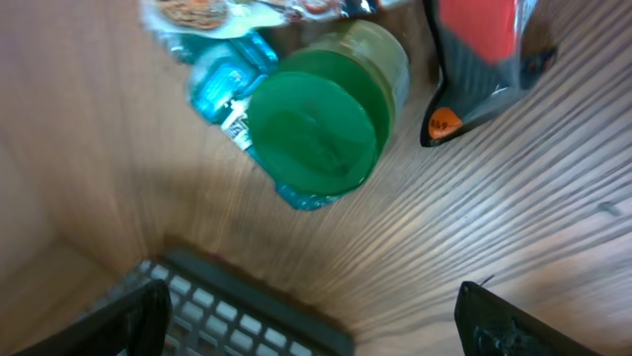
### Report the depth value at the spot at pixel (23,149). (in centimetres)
Roughly 50.4 centimetres

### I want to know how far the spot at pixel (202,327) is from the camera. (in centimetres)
Roughly 39.4 centimetres

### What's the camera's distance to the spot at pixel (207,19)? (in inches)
Roughly 7.4 inches

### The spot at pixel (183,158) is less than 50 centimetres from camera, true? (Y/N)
Y

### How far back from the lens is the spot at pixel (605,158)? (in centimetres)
Roughly 17.8 centimetres

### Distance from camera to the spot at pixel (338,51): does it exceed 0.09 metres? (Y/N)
Y

